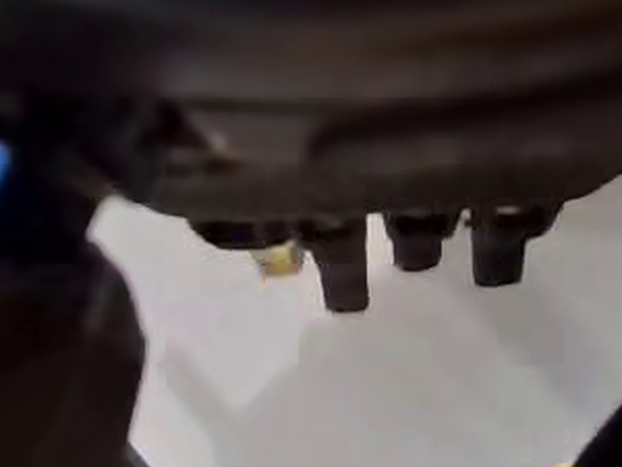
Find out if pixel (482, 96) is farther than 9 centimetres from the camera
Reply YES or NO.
NO.
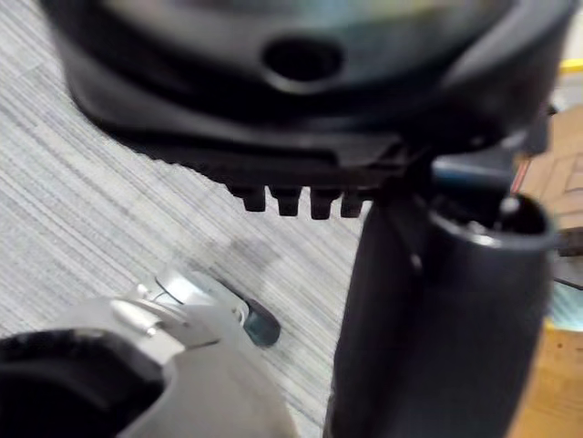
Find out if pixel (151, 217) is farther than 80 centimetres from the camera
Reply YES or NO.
NO.
